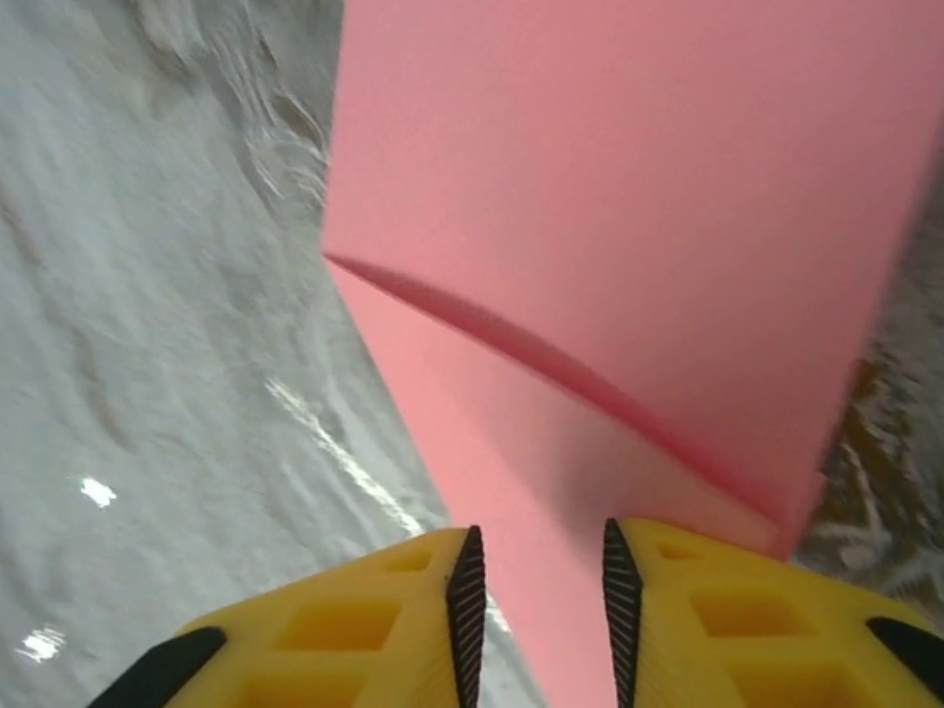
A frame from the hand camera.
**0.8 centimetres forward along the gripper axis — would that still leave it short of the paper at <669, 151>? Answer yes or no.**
Yes.

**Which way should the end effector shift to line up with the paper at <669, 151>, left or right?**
right

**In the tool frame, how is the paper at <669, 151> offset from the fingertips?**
1.7 centimetres right / 5.3 centimetres up / 1.8 centimetres forward.

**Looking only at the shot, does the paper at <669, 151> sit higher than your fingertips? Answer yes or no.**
Yes.

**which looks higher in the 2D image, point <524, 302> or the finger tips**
Point <524, 302>.

